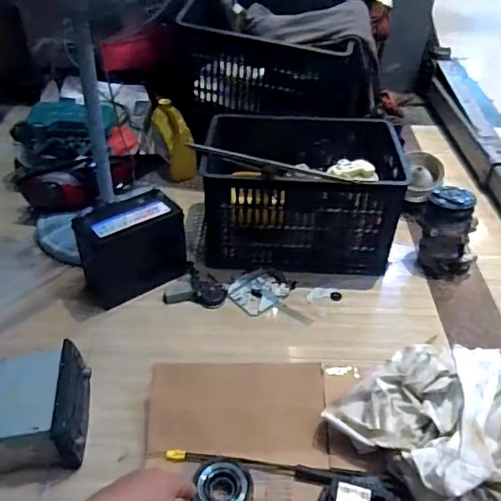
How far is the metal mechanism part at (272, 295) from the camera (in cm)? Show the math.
Edges: (228, 288), (311, 322)
Physical size ≈ 21.9 cm
Size in pixels = √((311 − 228)² + (322 − 288)²) = 90 px
Focal length ≈ 520 px
Depth = focal length × physical size ÷ size in pixels = 520 × 21.9 ÷ 90 = 126.5 cm
